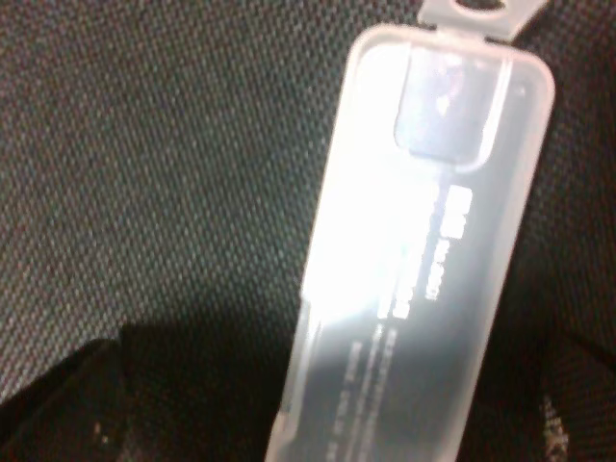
For this image, determine the depth of point 555,239. Answer in a sentence.
It's roughly 11.8 centimetres from the lens.
For this image, determine the depth of point 317,121. Answer in a sentence.
It's roughly 12.2 centimetres from the lens.
For this image, determine the depth of point 94,164. Answer in a sentence.
It's roughly 12.7 centimetres from the lens.
For this image, determine the depth of point 538,134. Answer in a sentence.
It's roughly 10.6 centimetres from the lens.
For this image, determine the depth of point 473,330. Answer in a sentence.
It's roughly 11.3 centimetres from the lens.
For this image, determine the depth of point 126,190. Answer in a sentence.
It's roughly 12.8 centimetres from the lens.
Where along the depth axis is point 478,423, counting from the camera? Tell me briefly.
Close to 12.5 centimetres.
Determine the distance from point 538,134 to point 94,164. Answer in a sentence.
They're about 9.0 centimetres apart.
